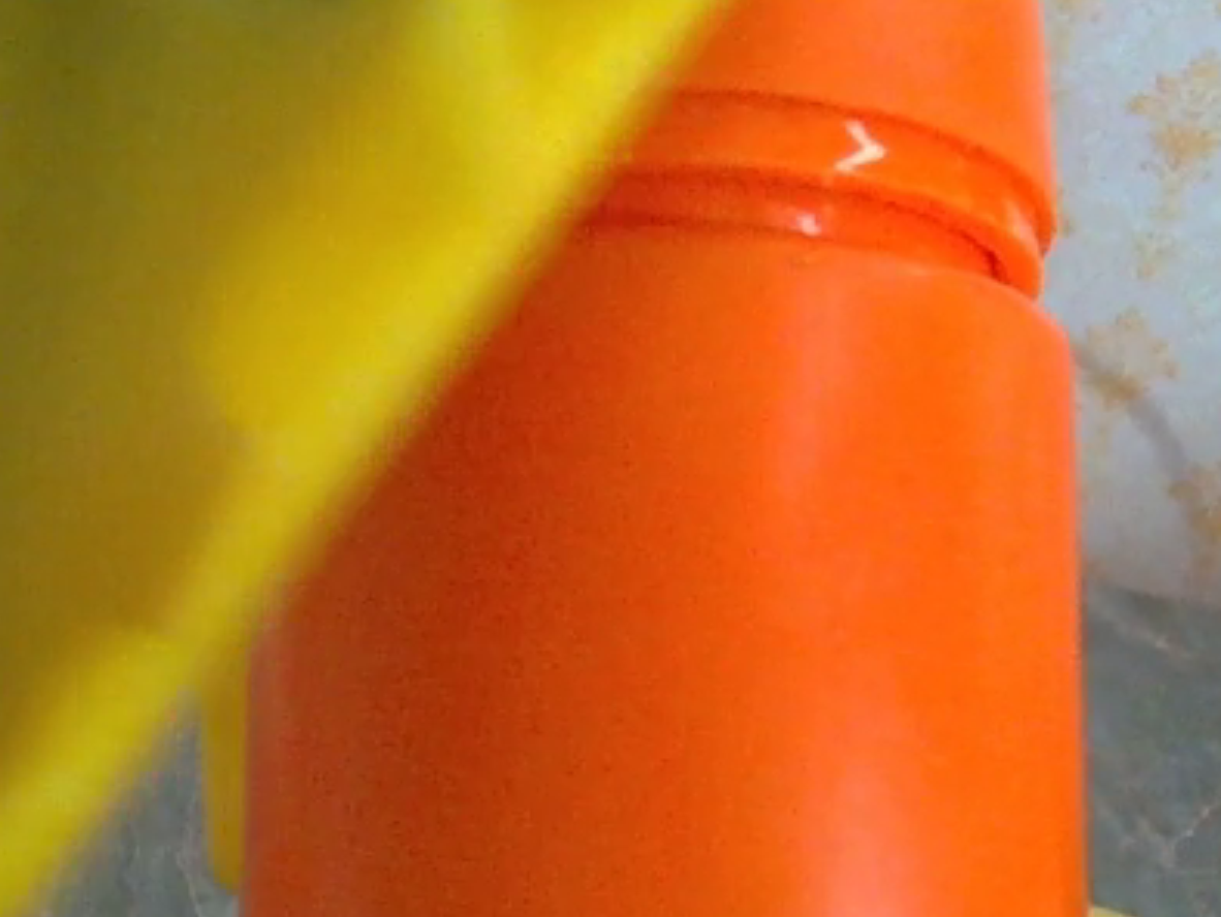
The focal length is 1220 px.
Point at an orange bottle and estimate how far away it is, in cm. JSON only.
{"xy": [667, 825], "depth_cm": 5.6}
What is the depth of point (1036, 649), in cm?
6.6
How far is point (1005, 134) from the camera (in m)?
0.067
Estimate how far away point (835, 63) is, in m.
0.061
